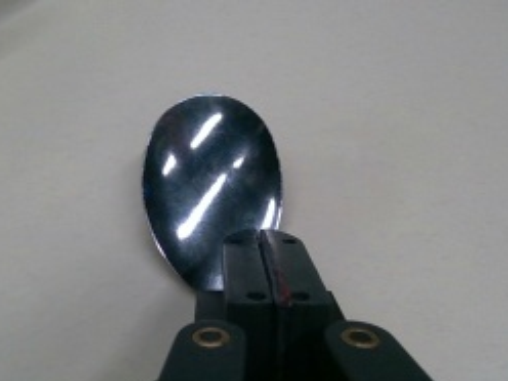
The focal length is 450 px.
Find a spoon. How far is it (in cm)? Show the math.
Pixel: (209, 168)
Edges: (143, 200), (280, 184)
Size in pixels = √((280 - 143)² + (200 - 184)²) = 138 px
Real size ≈ 3.2 cm
Distance from the camera = focal length · real size / size in pixels = 450 · 3.2 / 138 = 10.4 cm
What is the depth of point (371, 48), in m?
0.157
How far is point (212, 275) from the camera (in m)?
0.098
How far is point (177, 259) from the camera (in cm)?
9.8
